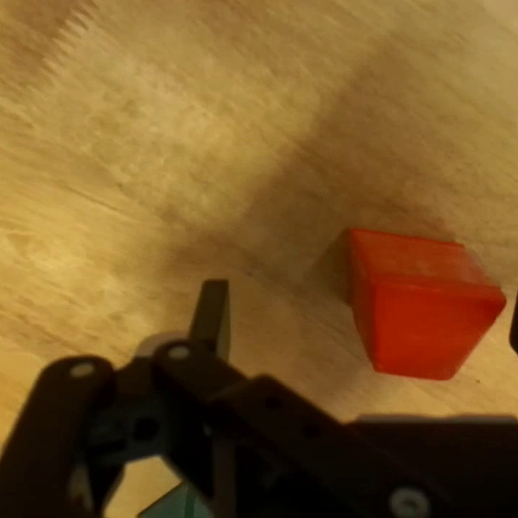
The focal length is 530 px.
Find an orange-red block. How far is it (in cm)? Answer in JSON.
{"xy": [429, 303], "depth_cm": 14.5}
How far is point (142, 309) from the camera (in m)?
0.185
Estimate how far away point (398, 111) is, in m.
0.162
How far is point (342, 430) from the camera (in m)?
0.084
